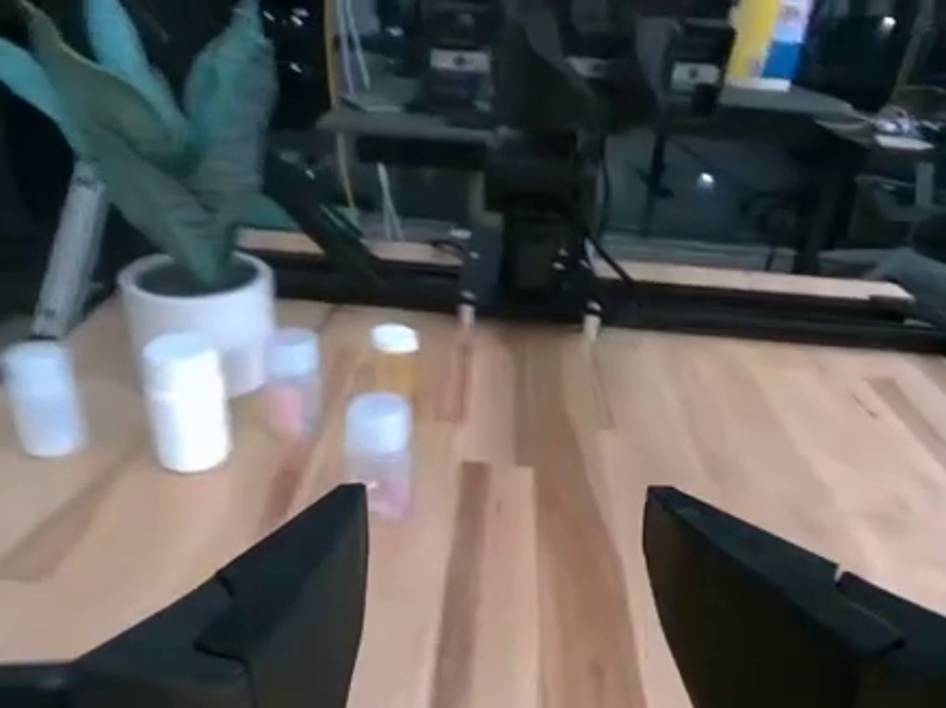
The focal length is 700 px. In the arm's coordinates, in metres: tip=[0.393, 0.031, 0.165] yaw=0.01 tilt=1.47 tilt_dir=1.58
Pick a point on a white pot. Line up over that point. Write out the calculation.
White pot: pixel (232, 315)
Where the gripper would land: below the picture
Gap right in the picture ≈ -0.146 m
Gap up in the picture ≈ 0.328 m
Picture right, in the arm's axes = (cos(yaw), sin(yaw)) = (cos(0.01), sin(0.01)) = (1.000, 0.010)
Picture up, in the arm's axes = (-sin(yaw), cos(yaw)) = (-0.010, 1.000)
Move = gap right × picture right + gap up × picture up = -0.146 × (1.000, 0.010) + 0.328 × (-0.010, 1.000) = (-0.149, 0.327) m
Goal = tip + move = (0.393, 0.031) + (-0.149, 0.327) = (0.244, 0.358) m
Length of the move = √((-0.149)² + 0.327²) = 0.359 m
Lined up before the move (within 0.02 m)? 0.359 ≥ 0.02, so no
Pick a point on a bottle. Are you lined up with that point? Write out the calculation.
Bottle: pixel (185, 382)
Where the gripper would land: below the picture
Gap right in the picture ≈ -0.149 m
Gap up in the picture ≈ 0.244 m
Picture right, in the arm's axes = (cos(yaw), sin(yaw)) = (cos(0.01), sin(0.01)) = (1.000, 0.010)
Picture up, in the arm's axes = (-sin(yaw), cos(yaw)) = (-0.010, 1.000)
Move = gap right × picture right + gap up × picture up = -0.149 × (1.000, 0.010) + 0.244 × (-0.010, 1.000) = (-0.151, 0.243) m
Goal = tip + move = (0.393, 0.031) + (-0.151, 0.243) = (0.242, 0.274) m
Length of the move = √((-0.151)² + 0.243²) = 0.286 m
Lined up (within 0.02 m)? 0.286 ≥ 0.02, so no
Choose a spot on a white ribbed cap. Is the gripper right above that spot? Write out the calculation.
White ribbed cap: pixel (390, 336)
Where the gripper would land: below the picture
Gap right in the picture ≈ -0.044 m
Gap up in the picture ≈ 0.310 m
Picture right, in the arm's axes = (cos(yaw), sin(yaw)) = (cos(0.01), sin(0.01)) = (1.000, 0.010)
Picture up, in the arm's axes = (-sin(yaw), cos(yaw)) = (-0.010, 1.000)
Move = gap right × picture right + gap up × picture up = -0.044 × (1.000, 0.010) + 0.310 × (-0.010, 1.000) = (-0.047, 0.310) m
Goal = tip + move = (0.393, 0.031) + (-0.047, 0.310) = (0.346, 0.341) m
Length of the move = √((-0.047)² + 0.310²) = 0.314 m
Lined up (within 0.02 m)? 0.314 ≥ 0.02, so no
